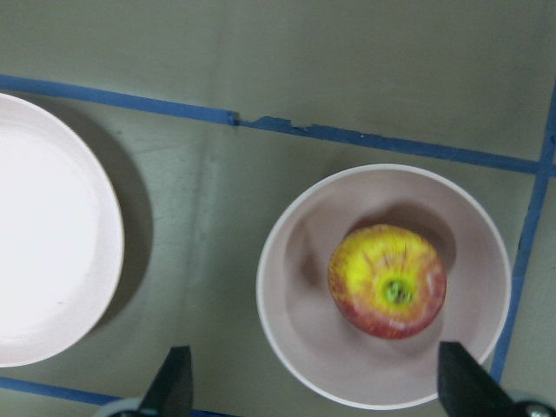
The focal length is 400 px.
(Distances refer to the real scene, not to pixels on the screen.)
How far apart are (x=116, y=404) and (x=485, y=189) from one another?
0.33m

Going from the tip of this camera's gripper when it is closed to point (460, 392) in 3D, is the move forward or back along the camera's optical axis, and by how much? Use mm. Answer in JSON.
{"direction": "back", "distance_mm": 34}

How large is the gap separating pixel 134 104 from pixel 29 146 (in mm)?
83

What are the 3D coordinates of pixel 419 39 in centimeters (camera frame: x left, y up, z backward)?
(-9.8, 12.0, -28.6)

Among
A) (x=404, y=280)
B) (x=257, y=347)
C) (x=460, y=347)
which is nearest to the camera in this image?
(x=460, y=347)

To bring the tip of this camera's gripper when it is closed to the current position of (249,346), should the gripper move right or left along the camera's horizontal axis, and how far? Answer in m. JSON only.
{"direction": "left", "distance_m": 0.037}

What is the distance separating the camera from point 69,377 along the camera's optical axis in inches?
12.68

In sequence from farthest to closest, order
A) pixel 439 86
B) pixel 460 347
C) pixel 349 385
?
1. pixel 439 86
2. pixel 349 385
3. pixel 460 347

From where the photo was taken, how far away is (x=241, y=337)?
0.32 m

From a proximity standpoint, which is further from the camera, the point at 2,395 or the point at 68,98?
the point at 2,395

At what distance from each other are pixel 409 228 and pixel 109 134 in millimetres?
231

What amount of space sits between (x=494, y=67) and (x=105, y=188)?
28.9cm

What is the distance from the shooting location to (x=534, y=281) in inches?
11.98

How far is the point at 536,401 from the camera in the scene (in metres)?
0.32

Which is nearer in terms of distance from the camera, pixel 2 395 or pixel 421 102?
pixel 421 102

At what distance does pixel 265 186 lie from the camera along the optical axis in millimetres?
301

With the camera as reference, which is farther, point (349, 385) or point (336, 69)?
point (336, 69)

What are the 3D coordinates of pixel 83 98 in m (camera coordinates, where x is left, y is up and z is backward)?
(0.146, 0.081, -0.296)

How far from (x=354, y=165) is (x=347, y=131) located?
2.5 cm

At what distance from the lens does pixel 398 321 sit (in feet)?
0.79

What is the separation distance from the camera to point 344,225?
0.991 ft

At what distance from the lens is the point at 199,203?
0.994ft

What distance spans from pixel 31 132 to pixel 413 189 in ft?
0.90

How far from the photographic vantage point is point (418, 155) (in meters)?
0.29

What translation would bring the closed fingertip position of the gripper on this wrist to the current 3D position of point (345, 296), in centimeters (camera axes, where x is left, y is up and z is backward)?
(-2.8, 0.3, -8.9)

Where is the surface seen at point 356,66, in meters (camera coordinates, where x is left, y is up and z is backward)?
(-0.054, 0.102, -0.289)

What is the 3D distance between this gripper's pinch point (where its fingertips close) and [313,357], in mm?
118
